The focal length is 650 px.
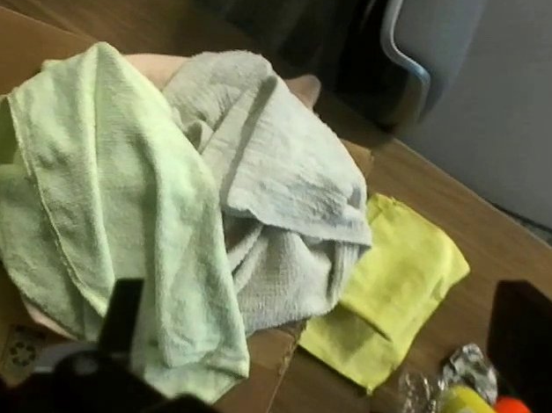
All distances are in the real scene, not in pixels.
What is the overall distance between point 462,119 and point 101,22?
560 millimetres

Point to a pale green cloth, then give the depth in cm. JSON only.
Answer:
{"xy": [126, 202], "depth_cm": 47.2}

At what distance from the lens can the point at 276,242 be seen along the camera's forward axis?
1.745 feet

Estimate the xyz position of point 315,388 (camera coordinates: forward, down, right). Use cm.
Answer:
(89.2, 25.0, 5.2)

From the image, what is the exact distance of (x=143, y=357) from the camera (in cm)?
55.2

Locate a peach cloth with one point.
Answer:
[154, 68]

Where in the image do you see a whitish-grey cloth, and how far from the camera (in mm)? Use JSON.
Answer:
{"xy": [293, 158], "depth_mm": 495}

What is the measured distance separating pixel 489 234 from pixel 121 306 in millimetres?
814

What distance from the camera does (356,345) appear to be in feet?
2.871

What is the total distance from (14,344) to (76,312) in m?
0.087

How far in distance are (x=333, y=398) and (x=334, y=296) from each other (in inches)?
14.61

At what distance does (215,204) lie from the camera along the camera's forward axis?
47.9 centimetres

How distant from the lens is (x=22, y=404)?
10.8 cm

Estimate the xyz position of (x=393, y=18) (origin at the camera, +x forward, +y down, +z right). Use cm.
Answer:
(47.8, -13.5, 8.3)

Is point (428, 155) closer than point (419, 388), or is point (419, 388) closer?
point (419, 388)

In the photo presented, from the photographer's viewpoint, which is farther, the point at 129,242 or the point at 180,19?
the point at 180,19

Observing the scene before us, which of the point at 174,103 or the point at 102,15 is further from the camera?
the point at 102,15

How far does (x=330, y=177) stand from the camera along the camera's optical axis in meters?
0.516

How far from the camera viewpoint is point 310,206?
1.692ft

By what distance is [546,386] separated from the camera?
0.142 meters
